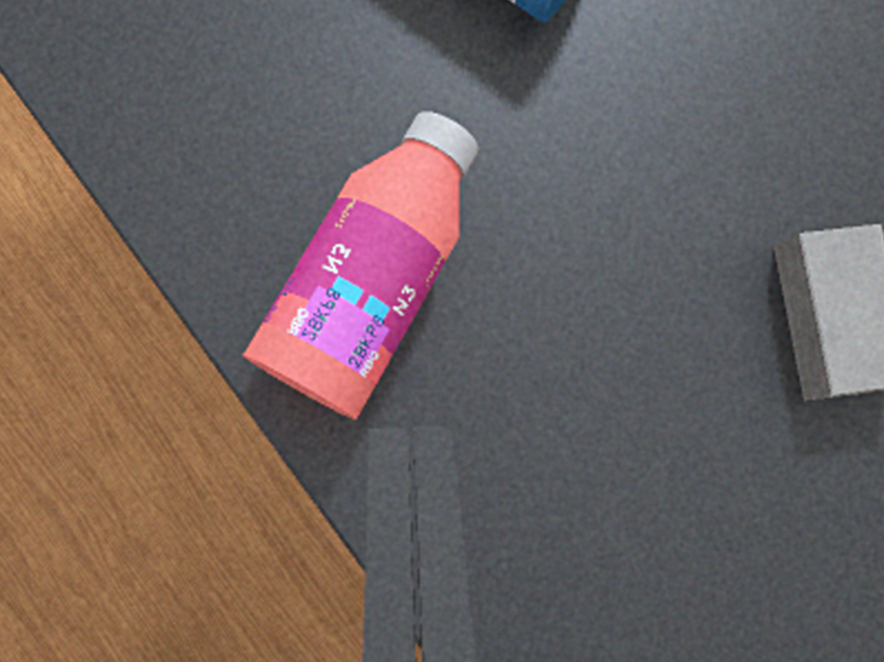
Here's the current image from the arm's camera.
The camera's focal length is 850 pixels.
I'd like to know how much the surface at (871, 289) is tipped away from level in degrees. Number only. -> 0
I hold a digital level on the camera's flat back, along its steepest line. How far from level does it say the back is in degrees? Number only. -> 11
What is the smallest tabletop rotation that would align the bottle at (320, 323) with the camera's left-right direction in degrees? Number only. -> 61
